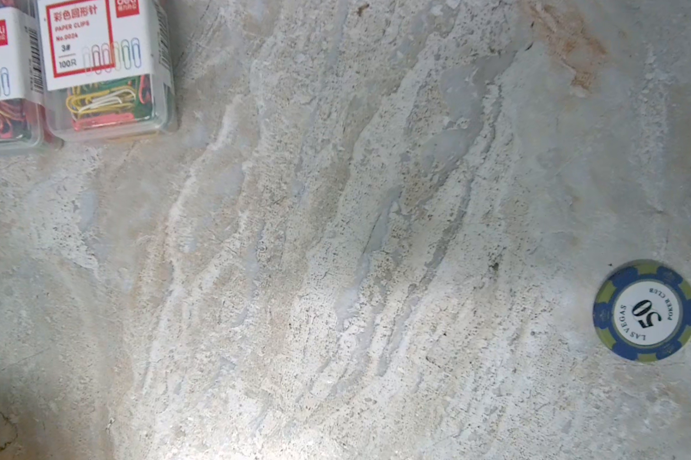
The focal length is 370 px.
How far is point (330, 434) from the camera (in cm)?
18.1
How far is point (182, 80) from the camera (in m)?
0.176
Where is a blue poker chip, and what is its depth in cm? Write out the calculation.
Location: (644, 312)
Edges: (606, 279), (683, 345)
Span in pixels = sqrt((683 - 606)**2 + (345 - 279)**2) = 101 px
Real span ~ 4.2 cm
Depth = focal length * real span / span in pixels = 370 * 4.2 / 101 = 15.4 cm
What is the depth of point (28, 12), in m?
0.164
